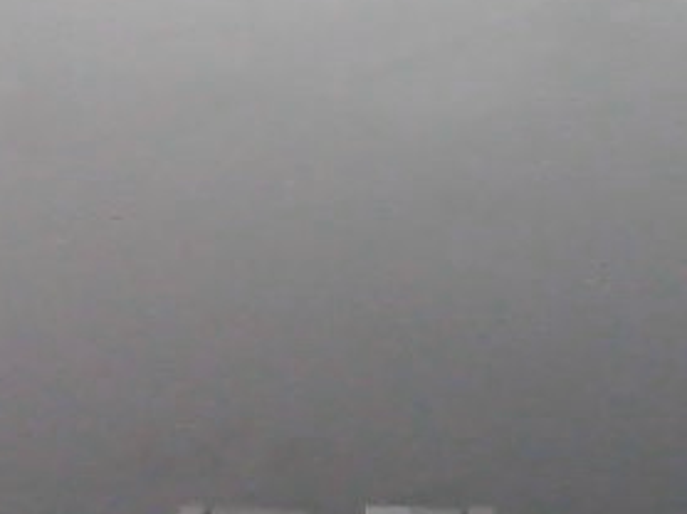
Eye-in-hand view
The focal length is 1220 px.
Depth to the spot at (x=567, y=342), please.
13.9 in
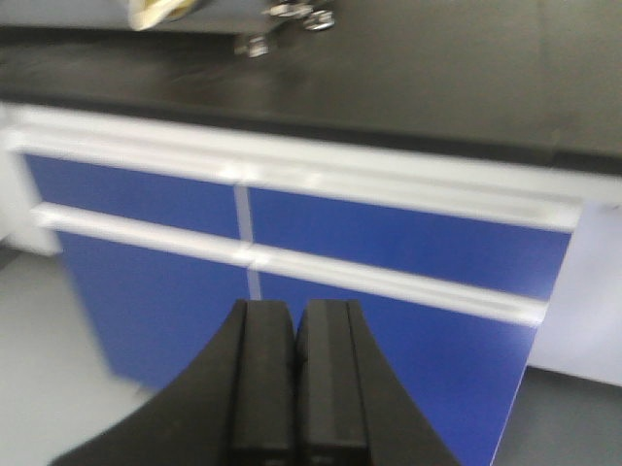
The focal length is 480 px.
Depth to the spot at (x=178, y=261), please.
28.7 in
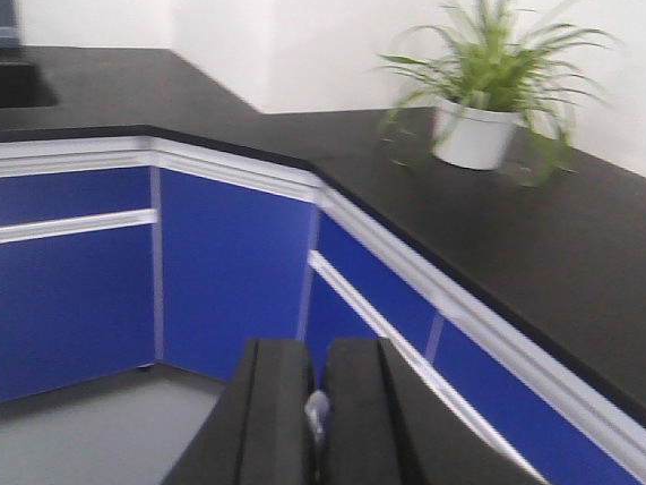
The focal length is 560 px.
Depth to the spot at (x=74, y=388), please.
55.1 in
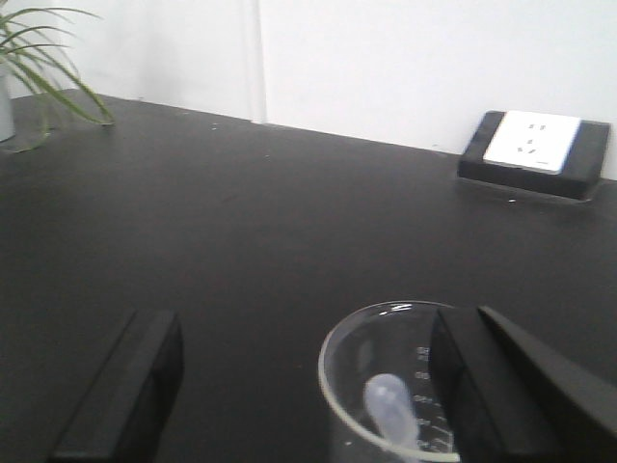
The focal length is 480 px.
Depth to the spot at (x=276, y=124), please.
34.9 in
